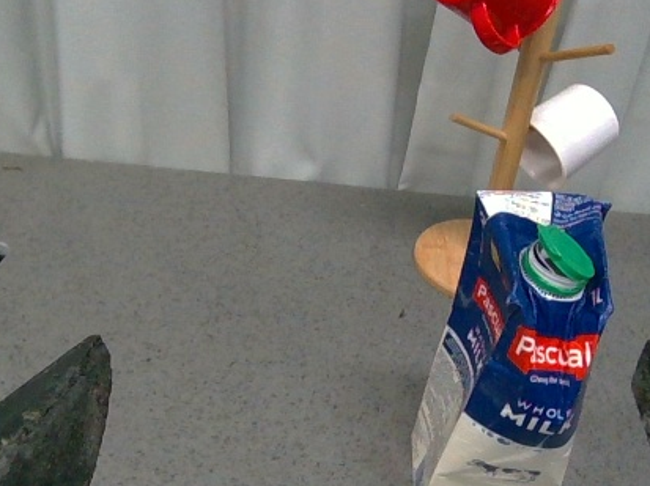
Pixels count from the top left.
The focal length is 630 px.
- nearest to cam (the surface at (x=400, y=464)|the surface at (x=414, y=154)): The surface at (x=400, y=464)
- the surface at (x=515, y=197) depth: 12.3 in
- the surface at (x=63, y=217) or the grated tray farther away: No grated tray visible
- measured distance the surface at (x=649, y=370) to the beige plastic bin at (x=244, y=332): Not in the image
